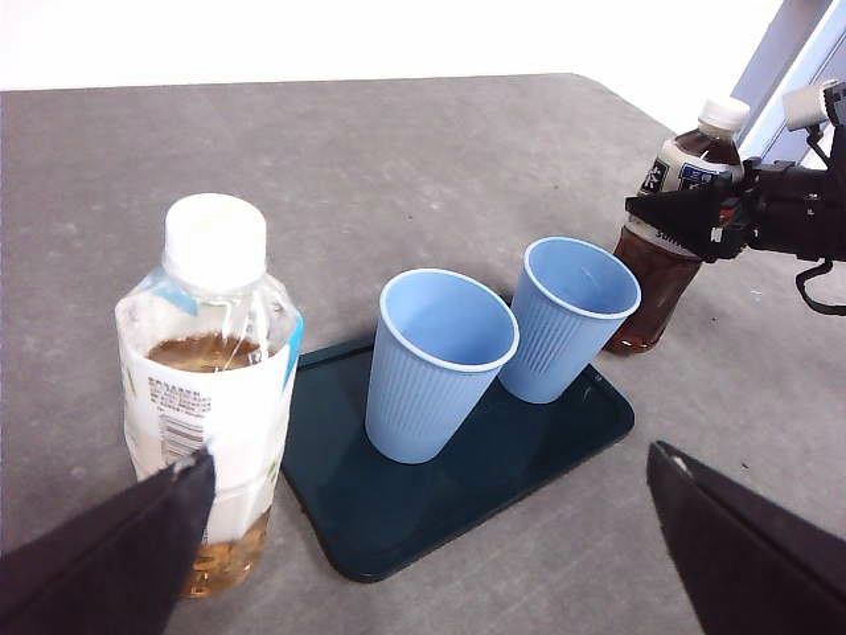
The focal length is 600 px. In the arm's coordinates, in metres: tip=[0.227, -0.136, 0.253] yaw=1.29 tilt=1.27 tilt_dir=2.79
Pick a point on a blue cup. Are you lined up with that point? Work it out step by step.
Blue cup: pixel (447, 336)
Going straight down, the gripper lands: below the image
Offset right in the image ≈ 0.041 m
Offset up in the image ≈ 0.224 m
Image right, in the arm's axes = (cos(yaw), sin(yaw)) = (cos(1.29), sin(1.29)) = (0.277, 0.961)
Image up, in the arm's axes = (-sin(yaw), cos(yaw)) = (-0.961, 0.277)
Move = offset right × image right + offset up × image up = 0.041 × (0.277, 0.961) + 0.224 × (-0.961, 0.277) = (-0.204, 0.101) m
New position = tip + move = (0.227, -0.136) + (-0.204, 0.101) = (0.023, -0.035) m
Length of the move = √((-0.204)² + 0.101²) = 0.228 m
Lined up (within 0.02 m)? 0.228 ≥ 0.02, so no
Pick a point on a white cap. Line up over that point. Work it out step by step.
White cap: pixel (216, 232)
Going straight down, the gripper lands: below the image
Offset right in the image ≈ -0.067 m
Offset up in the image ≈ 0.085 m
Image right, in the arm's axes = (cos(yaw), sin(yaw)) = (cos(1.29), sin(1.29)) = (0.277, 0.961)
Image up, in the arm's axes = (-sin(yaw), cos(yaw)) = (-0.961, 0.277)
Move = offset right × image right + offset up × image up = -0.067 × (0.277, 0.961) + 0.085 × (-0.961, 0.277) = (-0.100, -0.041) m
New position = tip + move = (0.227, -0.136) + (-0.100, -0.041) = (0.127, -0.177) m
Length of the move = √((-0.100)² + (-0.041)²) = 0.108 m
Lined up before moving (within 0.02 m)? 0.108 ≥ 0.02, so no
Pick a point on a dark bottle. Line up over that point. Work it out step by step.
Dark bottle: pixel (692, 159)
Going straight down, the gripper lands: below the image
Offset right in the image ≈ 0.198 m
Offset up in the image ≈ 0.332 m
Image right, in the arm's axes = (cos(yaw), sin(yaw)) = (cos(1.29), sin(1.29)) = (0.277, 0.961)
Image up, in the arm's axes = (-sin(yaw), cos(yaw)) = (-0.961, 0.277)
Move = offset right × image right + offset up × image up = 0.198 × (0.277, 0.961) + 0.332 × (-0.961, 0.277) = (-0.264, 0.282) m
New position = tip + move = (0.227, -0.136) + (-0.264, 0.282) = (-0.037, 0.146) m
Length of the move = √((-0.264)² + 0.282²) = 0.386 m
Lined up before moving (within 0.02 m)? 0.386 ≥ 0.02, so no
